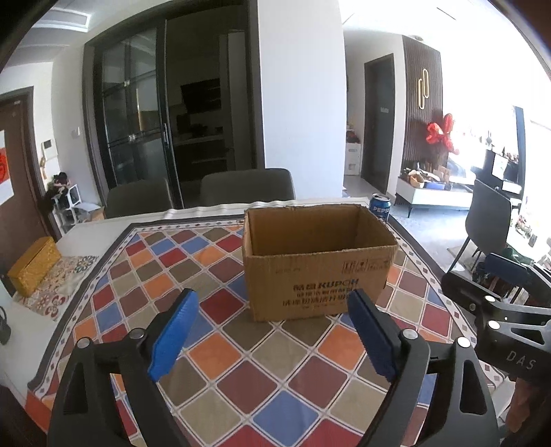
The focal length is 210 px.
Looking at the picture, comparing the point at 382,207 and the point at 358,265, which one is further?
the point at 382,207

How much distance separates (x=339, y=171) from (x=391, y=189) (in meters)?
1.510

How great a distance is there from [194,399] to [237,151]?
1.654 m

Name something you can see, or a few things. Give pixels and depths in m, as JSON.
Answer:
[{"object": "cardboard box", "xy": [319, 261], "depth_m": 0.276}, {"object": "checkered tablecloth", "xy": [213, 347], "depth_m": 0.305}]

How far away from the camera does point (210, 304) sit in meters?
0.386

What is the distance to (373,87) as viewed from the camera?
2.527 m

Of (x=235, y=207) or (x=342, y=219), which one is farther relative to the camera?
(x=235, y=207)

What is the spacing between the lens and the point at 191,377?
0.835 ft

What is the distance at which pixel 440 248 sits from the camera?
162.9 cm

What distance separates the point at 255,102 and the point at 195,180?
2455 millimetres

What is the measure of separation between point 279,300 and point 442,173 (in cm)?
281.3

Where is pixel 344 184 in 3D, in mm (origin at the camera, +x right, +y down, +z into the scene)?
(1128, -773, 3131)

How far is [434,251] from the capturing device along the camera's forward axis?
160.1 cm

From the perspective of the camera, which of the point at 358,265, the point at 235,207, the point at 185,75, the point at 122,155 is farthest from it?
the point at 185,75

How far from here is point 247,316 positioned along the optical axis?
0.361 metres

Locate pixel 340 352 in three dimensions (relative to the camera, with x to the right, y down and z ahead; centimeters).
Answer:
(10.7, 18.9, 28.6)

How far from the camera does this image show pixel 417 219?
83.34 inches

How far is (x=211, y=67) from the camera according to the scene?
8.071 feet
